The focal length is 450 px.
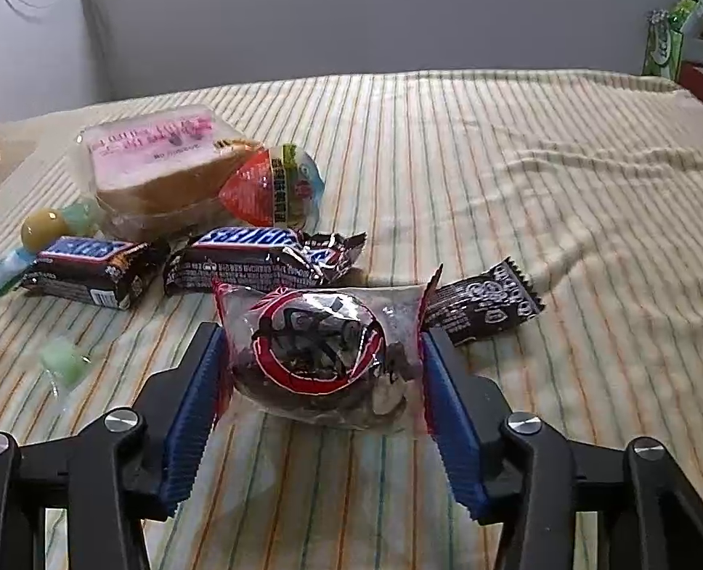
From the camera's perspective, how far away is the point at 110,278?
0.155 metres

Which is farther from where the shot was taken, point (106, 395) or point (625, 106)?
point (625, 106)

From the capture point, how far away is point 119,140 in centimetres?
20.7

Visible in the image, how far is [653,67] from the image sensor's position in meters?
0.649

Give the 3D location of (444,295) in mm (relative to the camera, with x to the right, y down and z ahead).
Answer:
(31, 4, 151)

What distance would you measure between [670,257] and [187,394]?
197mm

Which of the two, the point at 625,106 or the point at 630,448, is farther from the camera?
the point at 625,106

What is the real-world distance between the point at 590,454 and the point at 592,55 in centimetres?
86.6

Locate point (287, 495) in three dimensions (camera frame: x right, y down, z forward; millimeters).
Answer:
(-17, 59, 113)

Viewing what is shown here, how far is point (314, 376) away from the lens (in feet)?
0.342

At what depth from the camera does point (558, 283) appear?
0.162 m

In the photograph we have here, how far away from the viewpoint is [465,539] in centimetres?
10.1

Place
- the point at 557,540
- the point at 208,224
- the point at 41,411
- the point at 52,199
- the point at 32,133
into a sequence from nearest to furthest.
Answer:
1. the point at 557,540
2. the point at 41,411
3. the point at 208,224
4. the point at 52,199
5. the point at 32,133

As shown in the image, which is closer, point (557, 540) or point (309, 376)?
point (557, 540)

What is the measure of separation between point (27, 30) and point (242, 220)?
25.60 inches

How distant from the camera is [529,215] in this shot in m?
0.198

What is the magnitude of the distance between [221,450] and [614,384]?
125 millimetres

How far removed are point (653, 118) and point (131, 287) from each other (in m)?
0.346

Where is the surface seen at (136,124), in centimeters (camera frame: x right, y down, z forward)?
(-12.2, -8.9, 22.1)

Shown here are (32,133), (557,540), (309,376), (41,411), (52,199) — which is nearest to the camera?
(557,540)

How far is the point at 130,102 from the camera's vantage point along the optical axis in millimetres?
354

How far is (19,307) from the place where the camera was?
0.166 m

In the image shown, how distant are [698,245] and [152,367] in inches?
9.51
